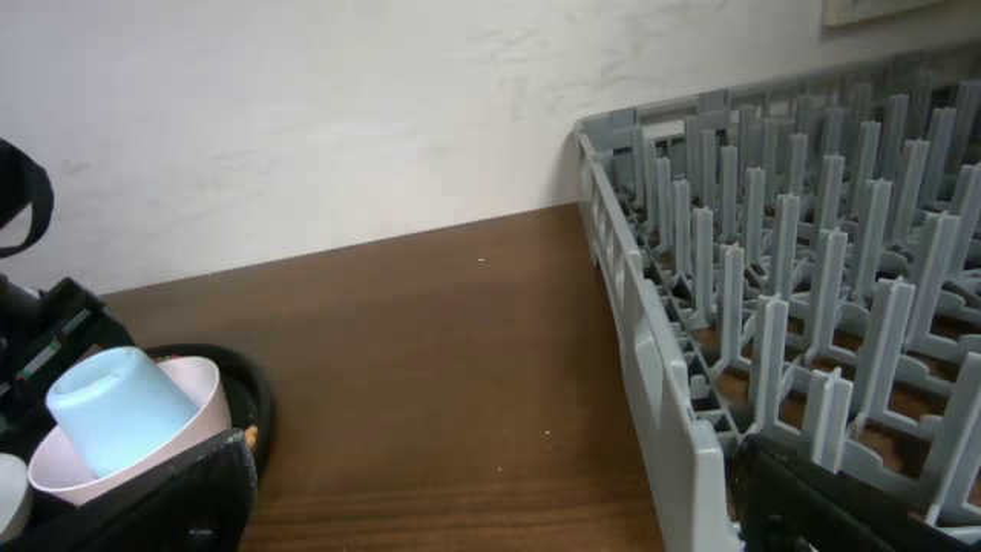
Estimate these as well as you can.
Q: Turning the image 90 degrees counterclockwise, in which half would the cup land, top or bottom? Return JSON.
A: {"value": "bottom"}
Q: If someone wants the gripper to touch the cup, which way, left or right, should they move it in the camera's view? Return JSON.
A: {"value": "left"}
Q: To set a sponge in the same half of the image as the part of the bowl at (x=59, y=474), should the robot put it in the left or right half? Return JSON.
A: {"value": "left"}
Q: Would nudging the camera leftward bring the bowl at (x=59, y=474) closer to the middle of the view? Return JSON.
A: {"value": "yes"}
